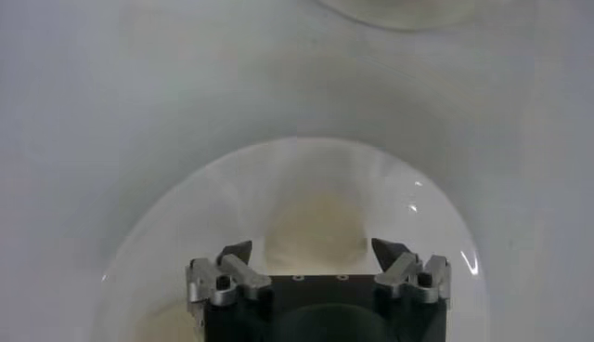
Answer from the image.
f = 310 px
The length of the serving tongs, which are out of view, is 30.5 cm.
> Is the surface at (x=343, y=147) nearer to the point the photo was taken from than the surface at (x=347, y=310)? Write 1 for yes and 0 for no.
0
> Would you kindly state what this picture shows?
The picture shows a robotic gripper positioned over a white dish holding pale, rounded items that resemble buns.
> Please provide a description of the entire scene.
A black and silver gripper extends into the view from the bottom edge, above a round, glossy white dish on a pale surface. Two pale, rounded items resembling buns rest on the dish, one between the gripper's fingers and another partly visible at the lower left. Part of another pale, rounded object appears at the top edge.
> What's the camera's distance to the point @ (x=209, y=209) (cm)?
Roughly 22.3cm from the viewpoint.
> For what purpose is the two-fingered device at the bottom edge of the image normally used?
Grasping and holding objects.
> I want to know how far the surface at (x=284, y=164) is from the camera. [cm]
It's 23.0cm away.
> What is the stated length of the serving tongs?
30.5 cm
